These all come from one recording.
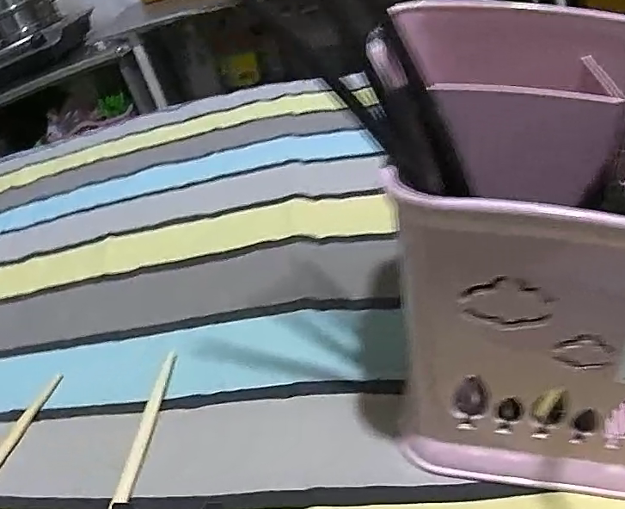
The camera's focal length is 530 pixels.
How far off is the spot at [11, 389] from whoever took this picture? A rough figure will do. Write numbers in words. two hundred forty-eight millimetres
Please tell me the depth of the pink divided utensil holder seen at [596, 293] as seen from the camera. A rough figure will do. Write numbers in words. one hundred twenty-three millimetres
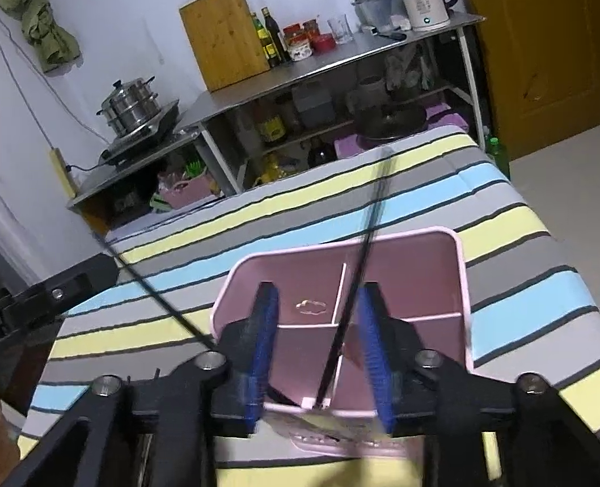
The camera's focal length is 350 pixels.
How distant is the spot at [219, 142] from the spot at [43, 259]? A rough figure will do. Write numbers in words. eight hundred ninety-six millimetres
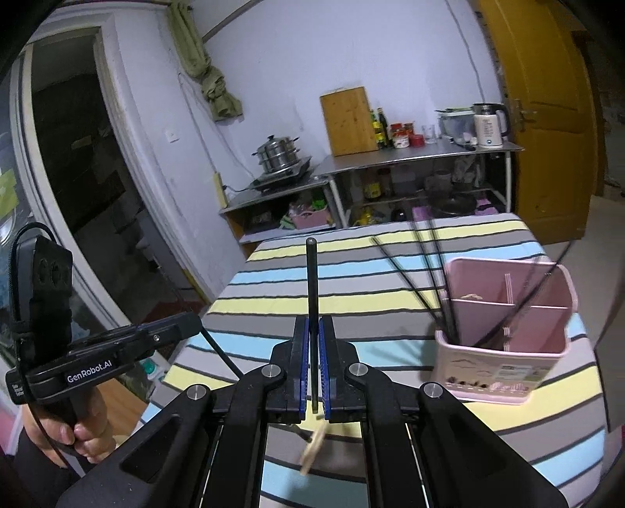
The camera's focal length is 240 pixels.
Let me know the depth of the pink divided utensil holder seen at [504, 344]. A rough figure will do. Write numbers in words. one hundred sixty-four millimetres
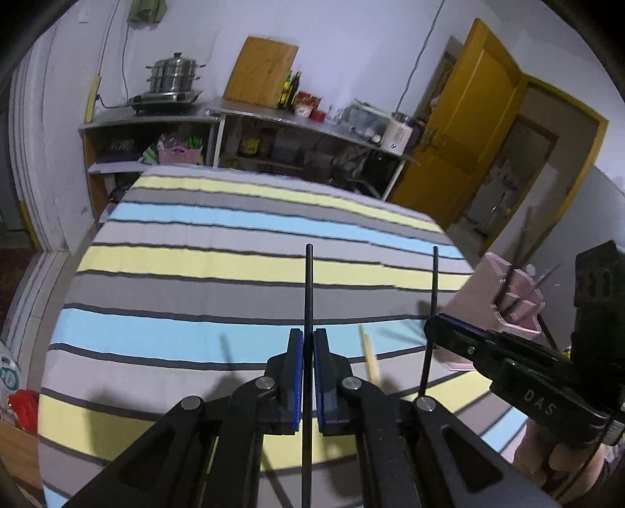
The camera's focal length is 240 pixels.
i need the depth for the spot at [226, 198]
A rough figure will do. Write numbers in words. three hundred eighty-six millimetres
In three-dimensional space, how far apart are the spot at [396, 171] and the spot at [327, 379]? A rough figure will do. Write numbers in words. one thousand four hundred forty millimetres
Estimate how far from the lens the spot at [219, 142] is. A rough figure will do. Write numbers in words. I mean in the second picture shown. one thousand two hundred eighty-nine millimetres
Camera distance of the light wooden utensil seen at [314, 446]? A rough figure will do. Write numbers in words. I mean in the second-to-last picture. two hundred thirty millimetres
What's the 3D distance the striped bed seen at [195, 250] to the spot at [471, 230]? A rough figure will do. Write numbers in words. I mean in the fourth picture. three thousand eight hundred seventy-five millimetres
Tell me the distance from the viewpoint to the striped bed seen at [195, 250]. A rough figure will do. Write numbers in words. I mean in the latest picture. two hundred eighty-three millimetres
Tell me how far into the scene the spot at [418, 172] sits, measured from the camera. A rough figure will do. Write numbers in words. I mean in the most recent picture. one thousand three hundred eighty-two millimetres
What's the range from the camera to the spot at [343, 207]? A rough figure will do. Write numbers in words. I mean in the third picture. one thousand three hundred eighty-two millimetres
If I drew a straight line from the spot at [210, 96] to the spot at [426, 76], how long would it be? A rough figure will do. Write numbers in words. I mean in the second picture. nine hundred sixty-nine millimetres
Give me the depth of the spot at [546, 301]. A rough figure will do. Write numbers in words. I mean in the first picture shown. one hundred thirty-one millimetres
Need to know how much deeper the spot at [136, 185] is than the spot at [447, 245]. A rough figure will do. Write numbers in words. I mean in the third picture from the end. one thousand two hundred seventy-nine millimetres
